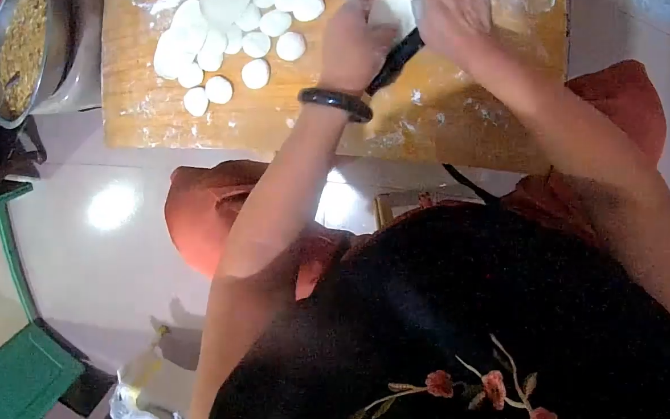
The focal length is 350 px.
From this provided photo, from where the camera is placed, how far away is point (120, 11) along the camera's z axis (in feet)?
1.417

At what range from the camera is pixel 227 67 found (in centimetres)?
44.3

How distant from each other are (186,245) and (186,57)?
0.886ft

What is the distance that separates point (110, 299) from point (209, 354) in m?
1.530

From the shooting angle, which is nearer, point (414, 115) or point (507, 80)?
point (507, 80)

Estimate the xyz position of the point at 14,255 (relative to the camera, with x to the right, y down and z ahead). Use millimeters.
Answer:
(-1831, 239, 1373)

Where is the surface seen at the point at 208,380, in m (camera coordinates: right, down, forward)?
(-0.091, 0.123, 0.221)

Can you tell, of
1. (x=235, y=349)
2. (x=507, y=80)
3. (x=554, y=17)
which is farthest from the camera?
(x=554, y=17)

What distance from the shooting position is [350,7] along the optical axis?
338 mm

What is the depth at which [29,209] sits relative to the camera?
4.180ft

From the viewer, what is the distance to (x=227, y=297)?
0.292 metres

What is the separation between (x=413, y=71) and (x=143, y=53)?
1.323 ft

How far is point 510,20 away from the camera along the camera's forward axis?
1.212ft

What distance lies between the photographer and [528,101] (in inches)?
11.61

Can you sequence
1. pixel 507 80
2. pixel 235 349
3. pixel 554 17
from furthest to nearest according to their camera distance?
pixel 554 17 > pixel 507 80 > pixel 235 349

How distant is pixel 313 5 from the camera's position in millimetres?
399

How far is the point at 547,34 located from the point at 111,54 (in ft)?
2.168

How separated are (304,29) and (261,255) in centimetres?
29.6

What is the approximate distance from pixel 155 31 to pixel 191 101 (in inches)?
5.29

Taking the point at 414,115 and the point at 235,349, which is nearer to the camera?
the point at 235,349

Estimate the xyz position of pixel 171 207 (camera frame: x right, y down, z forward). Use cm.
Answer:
(-24.6, -0.5, 49.3)

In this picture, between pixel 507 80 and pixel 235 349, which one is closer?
pixel 235 349

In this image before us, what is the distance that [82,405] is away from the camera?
3.870ft
